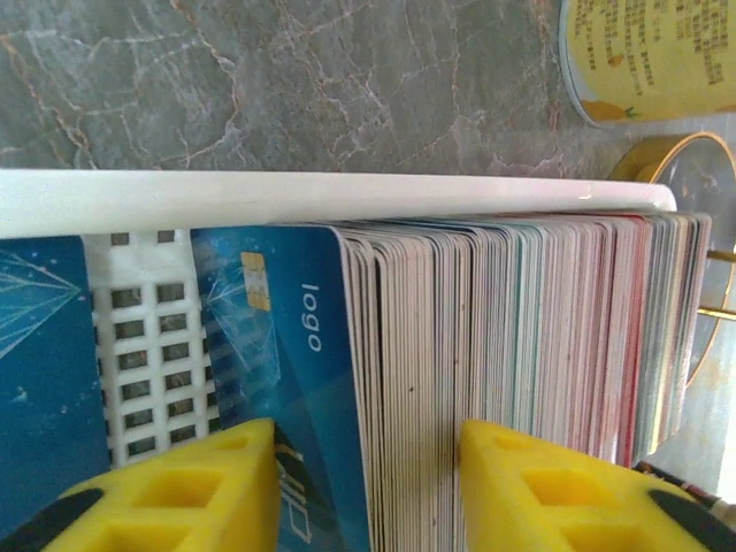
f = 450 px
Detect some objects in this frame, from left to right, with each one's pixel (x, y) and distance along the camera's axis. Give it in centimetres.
- blue plastic card: [53, 429]; 8.2 cm
- white plastic basket: [158, 385]; 9.4 cm
- blue plastic card: [275, 317]; 8.0 cm
- yellow tin can: [622, 60]; 16.4 cm

